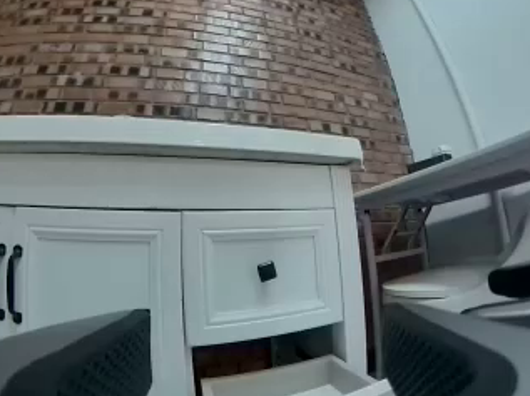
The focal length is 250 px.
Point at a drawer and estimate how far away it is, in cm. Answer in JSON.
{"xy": [236, 301], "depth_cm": 39.3}
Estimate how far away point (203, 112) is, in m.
0.96
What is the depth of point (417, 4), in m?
1.10
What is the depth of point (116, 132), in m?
0.37
